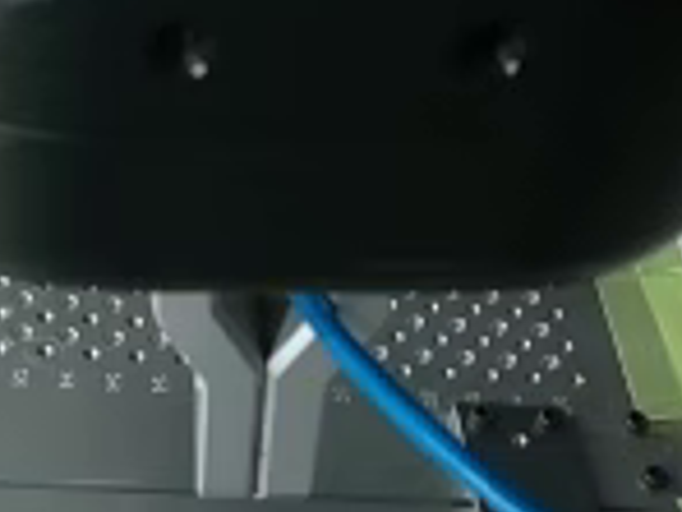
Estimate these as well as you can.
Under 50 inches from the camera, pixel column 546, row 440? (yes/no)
Yes.

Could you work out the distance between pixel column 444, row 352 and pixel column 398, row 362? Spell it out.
One inch.

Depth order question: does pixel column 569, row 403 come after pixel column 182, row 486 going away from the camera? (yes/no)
Yes.

